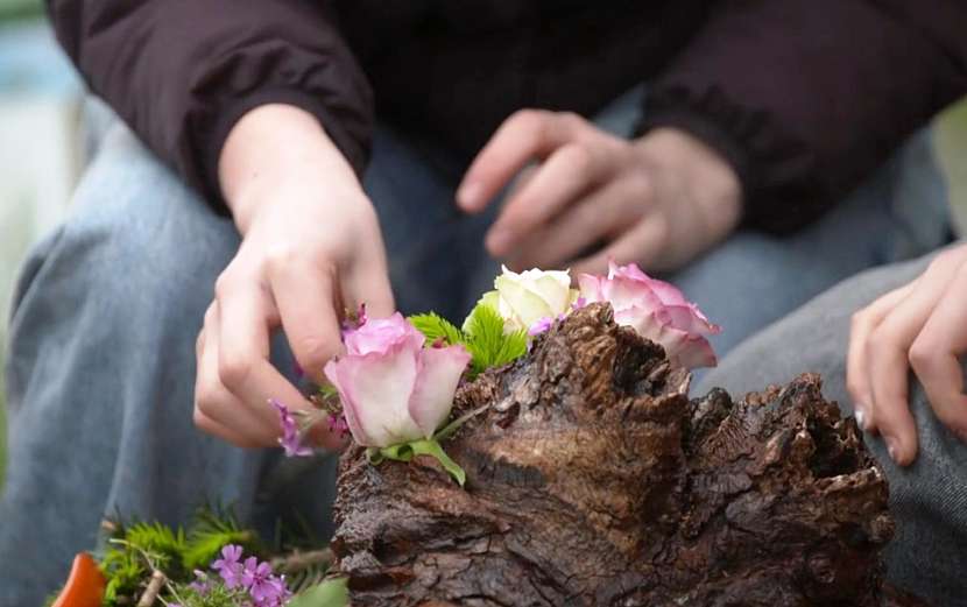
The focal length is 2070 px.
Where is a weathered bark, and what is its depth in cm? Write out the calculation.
Pixel: (621, 491)
Edges: (337, 500), (887, 491)
Size in pixels = sqrt((887 - 337)**2 + (500 - 491)**2) = 550 px
Physical size ~ 20.5 cm
Depth = focal length * physical size / size in pixels = 2070 * 20.5 / 550 = 77.2 cm
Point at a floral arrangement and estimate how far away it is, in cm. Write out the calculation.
Pixel: (493, 332)
Edges: (280, 420), (678, 290)
Size in pixels = sqrt((678 - 280)**2 + (420 - 290)**2) = 419 px
Physical size ~ 16.7 cm
Depth = focal length * physical size / size in pixels = 2070 * 16.7 / 419 = 82.5 cm
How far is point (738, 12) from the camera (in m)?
1.251
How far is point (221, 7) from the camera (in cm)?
112.0
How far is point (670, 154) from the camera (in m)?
1.184
